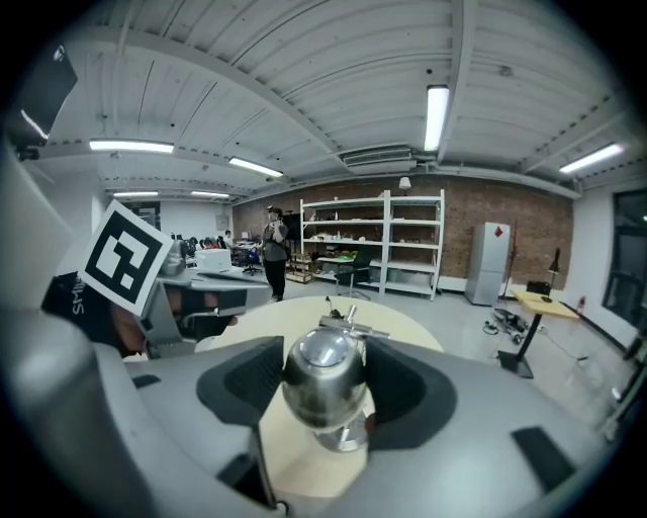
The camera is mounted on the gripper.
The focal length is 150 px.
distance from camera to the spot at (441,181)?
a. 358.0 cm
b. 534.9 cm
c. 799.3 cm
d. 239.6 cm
d. 239.6 cm
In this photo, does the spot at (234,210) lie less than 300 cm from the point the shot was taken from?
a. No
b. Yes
a. No
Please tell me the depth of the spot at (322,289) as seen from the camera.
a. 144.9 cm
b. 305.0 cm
b. 305.0 cm
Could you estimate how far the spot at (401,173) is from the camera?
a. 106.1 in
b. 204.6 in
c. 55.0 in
a. 106.1 in
